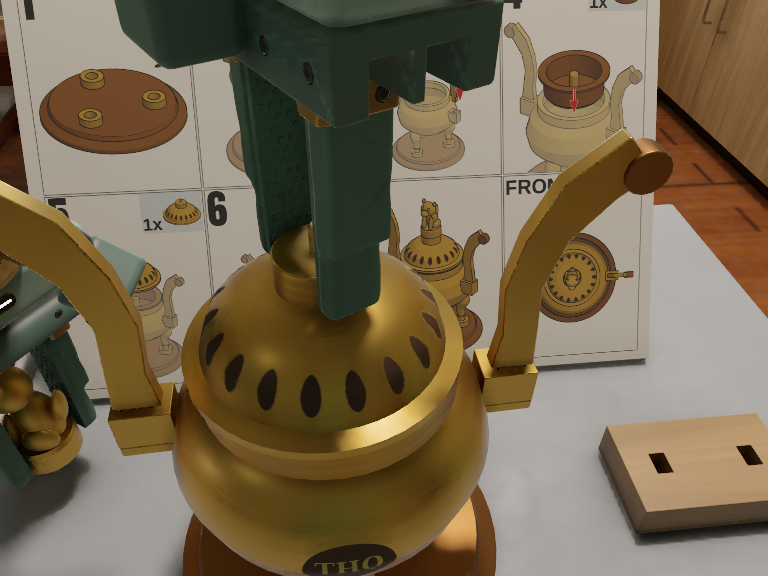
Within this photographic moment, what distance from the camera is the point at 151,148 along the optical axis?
40.8cm

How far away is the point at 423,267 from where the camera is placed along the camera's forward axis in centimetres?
43.9

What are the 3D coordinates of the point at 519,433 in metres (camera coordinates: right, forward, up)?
(0.090, 0.421, -0.097)

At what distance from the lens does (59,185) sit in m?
0.407

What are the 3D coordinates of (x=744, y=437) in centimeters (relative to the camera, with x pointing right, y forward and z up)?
(22.3, 39.1, -9.3)

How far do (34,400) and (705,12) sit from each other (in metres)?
2.479

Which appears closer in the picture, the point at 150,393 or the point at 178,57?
the point at 178,57

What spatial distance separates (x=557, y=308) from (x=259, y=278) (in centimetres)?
27.6

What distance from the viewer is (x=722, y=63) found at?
2171 mm

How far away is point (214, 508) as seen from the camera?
24.3 centimetres

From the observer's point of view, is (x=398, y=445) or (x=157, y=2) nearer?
(x=157, y=2)

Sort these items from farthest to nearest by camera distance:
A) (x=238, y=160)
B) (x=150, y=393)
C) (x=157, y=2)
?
(x=238, y=160) > (x=150, y=393) > (x=157, y=2)

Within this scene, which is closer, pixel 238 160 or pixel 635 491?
pixel 635 491

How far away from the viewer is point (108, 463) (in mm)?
400

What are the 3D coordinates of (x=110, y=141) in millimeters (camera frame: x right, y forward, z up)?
(-175, 405, 94)

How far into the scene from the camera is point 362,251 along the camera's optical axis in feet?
0.656

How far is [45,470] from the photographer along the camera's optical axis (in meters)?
0.357

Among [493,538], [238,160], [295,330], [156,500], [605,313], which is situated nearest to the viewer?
[295,330]

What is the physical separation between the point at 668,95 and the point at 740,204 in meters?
0.654

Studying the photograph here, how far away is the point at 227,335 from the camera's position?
227 millimetres

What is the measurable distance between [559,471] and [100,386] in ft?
1.018

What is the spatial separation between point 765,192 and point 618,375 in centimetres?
202.1

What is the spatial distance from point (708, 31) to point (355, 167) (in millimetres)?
2521
